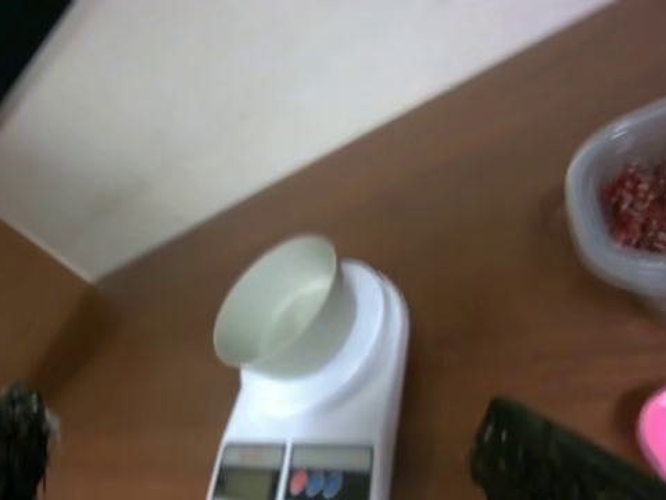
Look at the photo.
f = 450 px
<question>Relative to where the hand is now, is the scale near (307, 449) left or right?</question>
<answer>Right.</answer>
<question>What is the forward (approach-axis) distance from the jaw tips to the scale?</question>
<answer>6.1 inches.</answer>
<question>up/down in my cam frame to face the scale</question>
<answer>Down.</answer>
